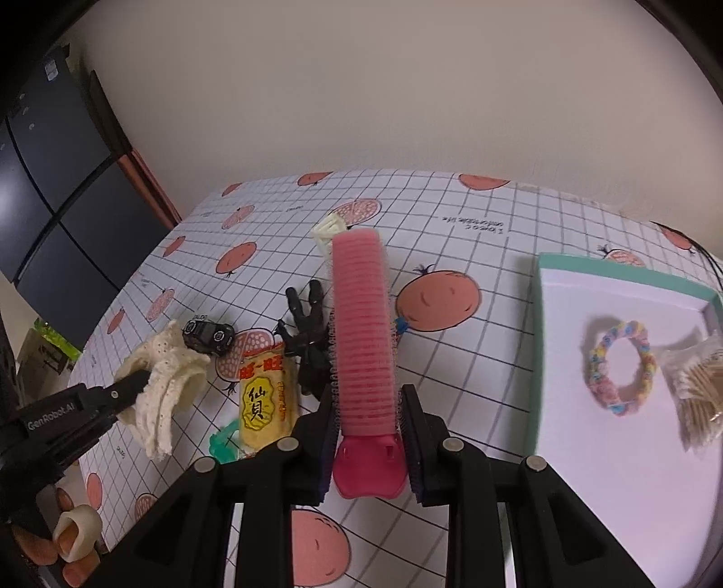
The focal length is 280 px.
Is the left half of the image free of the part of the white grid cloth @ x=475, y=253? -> yes
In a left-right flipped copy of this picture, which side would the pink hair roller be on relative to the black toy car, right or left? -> left
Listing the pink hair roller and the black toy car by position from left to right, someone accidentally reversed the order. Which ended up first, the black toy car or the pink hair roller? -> the pink hair roller
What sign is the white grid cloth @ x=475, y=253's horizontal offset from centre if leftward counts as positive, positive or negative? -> negative
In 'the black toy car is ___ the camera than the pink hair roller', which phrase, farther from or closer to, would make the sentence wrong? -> closer to
